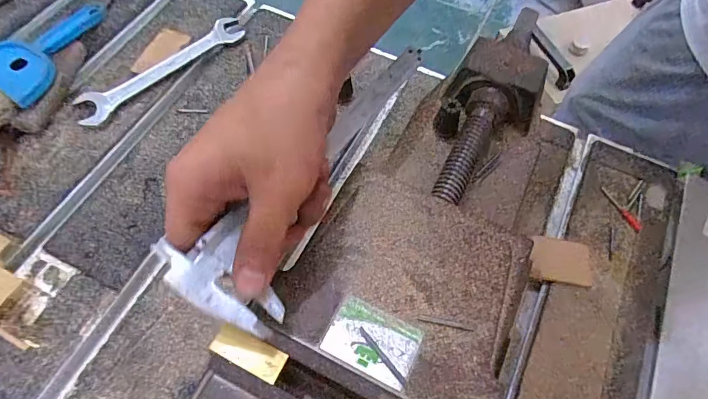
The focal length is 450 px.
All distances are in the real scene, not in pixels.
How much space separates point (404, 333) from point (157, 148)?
1.009ft

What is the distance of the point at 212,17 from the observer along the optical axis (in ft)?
1.713

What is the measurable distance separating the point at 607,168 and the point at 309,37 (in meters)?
0.350

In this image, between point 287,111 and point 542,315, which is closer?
point 287,111

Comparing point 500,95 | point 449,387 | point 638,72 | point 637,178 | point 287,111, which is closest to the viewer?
point 287,111

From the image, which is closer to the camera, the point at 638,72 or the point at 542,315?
the point at 542,315

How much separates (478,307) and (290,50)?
177mm

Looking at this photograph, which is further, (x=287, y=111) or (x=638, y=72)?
(x=638, y=72)

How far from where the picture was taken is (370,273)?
0.271 meters

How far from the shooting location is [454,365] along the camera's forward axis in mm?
248

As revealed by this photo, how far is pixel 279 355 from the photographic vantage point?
0.243m

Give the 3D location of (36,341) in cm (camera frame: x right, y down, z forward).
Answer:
(-24.6, 11.0, 34.8)

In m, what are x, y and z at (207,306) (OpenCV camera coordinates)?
(-0.074, 0.054, 0.227)

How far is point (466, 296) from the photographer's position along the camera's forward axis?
266 millimetres

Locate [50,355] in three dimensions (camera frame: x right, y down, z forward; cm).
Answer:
(-23.3, 11.9, 34.5)

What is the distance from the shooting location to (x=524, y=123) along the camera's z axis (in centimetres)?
37.0

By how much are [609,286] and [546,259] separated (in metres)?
0.055

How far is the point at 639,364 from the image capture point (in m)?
0.352

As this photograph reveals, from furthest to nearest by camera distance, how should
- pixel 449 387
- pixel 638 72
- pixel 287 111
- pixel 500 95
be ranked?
1. pixel 638 72
2. pixel 500 95
3. pixel 449 387
4. pixel 287 111

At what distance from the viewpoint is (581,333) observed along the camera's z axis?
0.360m

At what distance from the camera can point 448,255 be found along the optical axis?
279mm

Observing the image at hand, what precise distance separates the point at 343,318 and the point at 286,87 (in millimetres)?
131

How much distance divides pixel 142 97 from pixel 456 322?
0.386 m
